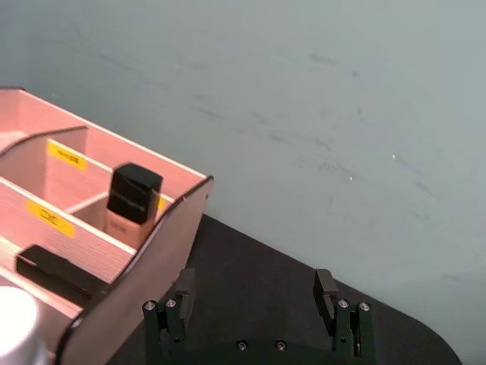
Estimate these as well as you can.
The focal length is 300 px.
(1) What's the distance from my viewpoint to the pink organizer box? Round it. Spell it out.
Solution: Thirty-one centimetres.
